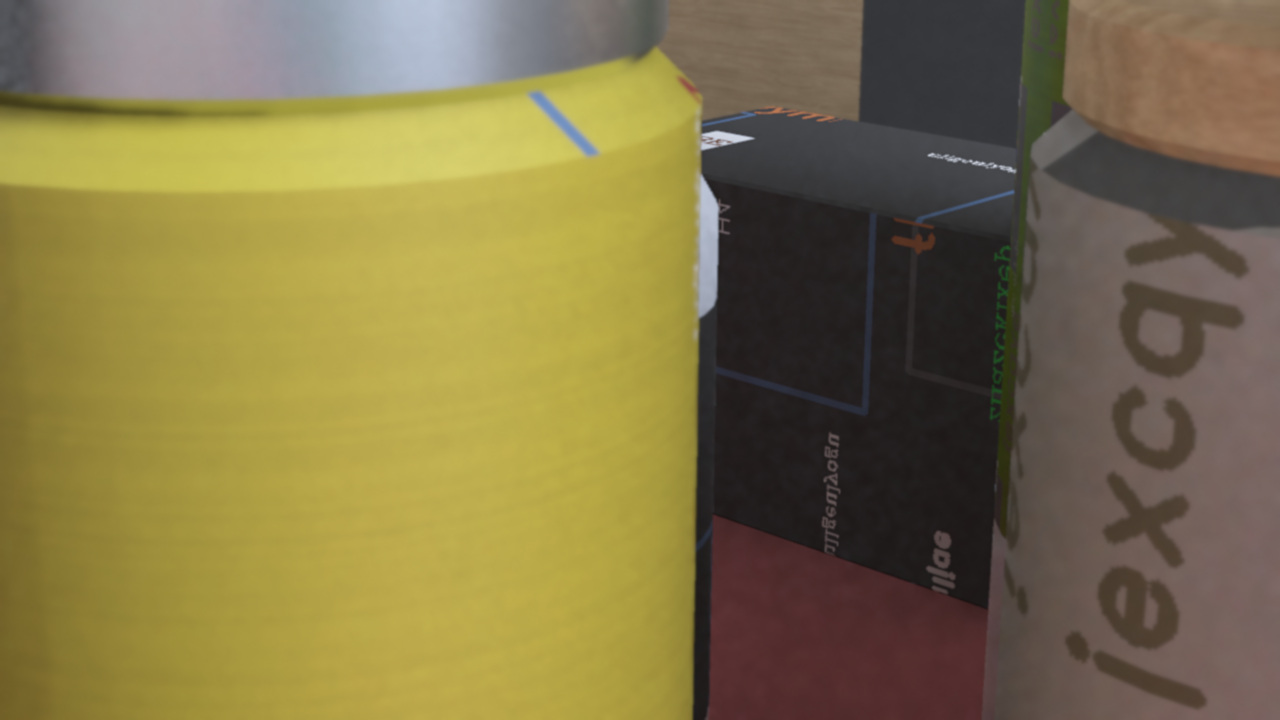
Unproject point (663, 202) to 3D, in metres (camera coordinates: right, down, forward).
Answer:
(0.002, -0.015, 0.199)

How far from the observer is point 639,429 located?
0.201 m

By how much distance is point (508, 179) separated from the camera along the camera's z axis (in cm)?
18.1

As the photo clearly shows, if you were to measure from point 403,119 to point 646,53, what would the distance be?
34mm

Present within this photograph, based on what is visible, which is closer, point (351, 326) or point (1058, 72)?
point (351, 326)

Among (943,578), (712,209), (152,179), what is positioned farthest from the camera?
(943,578)

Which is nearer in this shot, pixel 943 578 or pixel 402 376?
pixel 402 376

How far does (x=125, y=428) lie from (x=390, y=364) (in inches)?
0.91

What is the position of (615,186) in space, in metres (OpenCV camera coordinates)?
(-0.002, -0.016, 0.190)

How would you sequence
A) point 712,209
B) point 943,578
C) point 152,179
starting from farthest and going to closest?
point 943,578 → point 712,209 → point 152,179

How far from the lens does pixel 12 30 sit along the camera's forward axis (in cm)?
17.4

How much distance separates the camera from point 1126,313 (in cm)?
22.3

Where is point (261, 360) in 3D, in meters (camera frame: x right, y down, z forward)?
(-0.032, 0.000, 0.177)

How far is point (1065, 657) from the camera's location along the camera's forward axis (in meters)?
0.240

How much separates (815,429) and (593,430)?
23.8 centimetres

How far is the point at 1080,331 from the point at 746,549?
0.700ft

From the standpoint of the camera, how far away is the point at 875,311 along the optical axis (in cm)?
41.2

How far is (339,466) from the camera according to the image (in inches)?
7.12

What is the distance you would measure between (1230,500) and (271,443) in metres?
0.101

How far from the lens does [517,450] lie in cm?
18.8

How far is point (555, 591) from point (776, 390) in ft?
0.793

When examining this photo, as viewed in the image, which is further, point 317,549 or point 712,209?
point 712,209

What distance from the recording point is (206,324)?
0.175m
